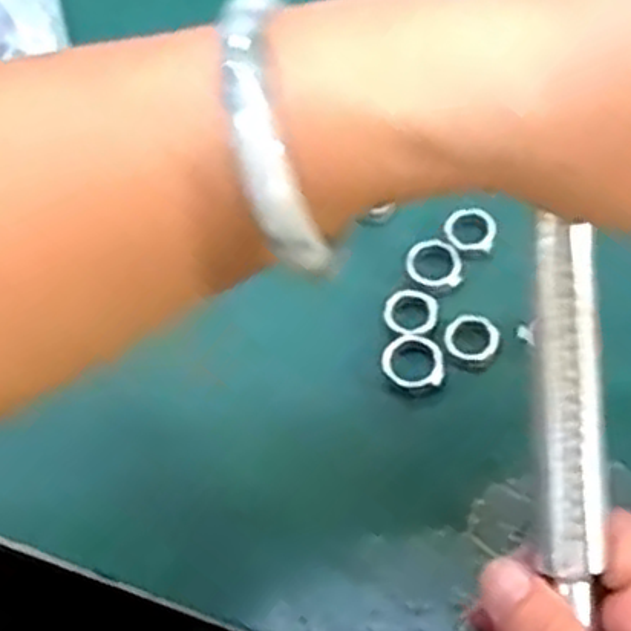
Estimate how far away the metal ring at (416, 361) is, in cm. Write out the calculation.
Edge pixels: (379, 366), (445, 366)
Real size ≈ 2.6 cm
Size in the image = 445 - 379 = 66 px
Focal length ≈ 990 px
Depth = focal length · real size / size in the image = 990 · 2.6 / 66 = 39.0 cm
